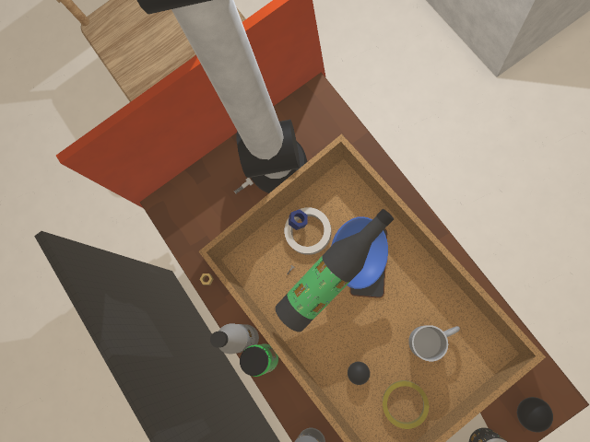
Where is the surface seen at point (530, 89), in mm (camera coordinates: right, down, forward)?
(855, -477, 1940)

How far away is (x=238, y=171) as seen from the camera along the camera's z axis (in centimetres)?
129.9

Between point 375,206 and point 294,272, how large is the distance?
9.46 inches

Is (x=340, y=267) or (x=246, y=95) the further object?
(x=340, y=267)

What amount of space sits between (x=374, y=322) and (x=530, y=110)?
3.872 feet

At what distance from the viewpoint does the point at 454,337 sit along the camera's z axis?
115.1 centimetres

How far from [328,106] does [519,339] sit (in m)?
0.675

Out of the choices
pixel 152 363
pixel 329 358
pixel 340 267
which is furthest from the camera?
pixel 152 363

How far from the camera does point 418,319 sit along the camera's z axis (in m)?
1.168

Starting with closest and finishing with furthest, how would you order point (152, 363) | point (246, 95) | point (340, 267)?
1. point (246, 95)
2. point (340, 267)
3. point (152, 363)

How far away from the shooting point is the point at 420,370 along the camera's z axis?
114.6cm

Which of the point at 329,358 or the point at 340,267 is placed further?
the point at 329,358

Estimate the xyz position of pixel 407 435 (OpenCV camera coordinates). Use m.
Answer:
(0.236, 0.451, 1.124)

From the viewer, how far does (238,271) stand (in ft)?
4.085

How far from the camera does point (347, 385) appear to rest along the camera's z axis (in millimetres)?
1161

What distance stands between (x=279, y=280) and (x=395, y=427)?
1.317 ft

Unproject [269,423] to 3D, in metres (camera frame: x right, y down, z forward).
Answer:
(-0.087, 0.694, 1.829)

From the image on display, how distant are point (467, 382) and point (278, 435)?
2.938ft

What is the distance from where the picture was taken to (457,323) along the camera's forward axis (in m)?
1.155

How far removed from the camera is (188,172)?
1.316 m

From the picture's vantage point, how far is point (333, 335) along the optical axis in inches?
46.70

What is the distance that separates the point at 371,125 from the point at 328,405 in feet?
3.880

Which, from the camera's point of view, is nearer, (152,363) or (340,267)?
(340,267)
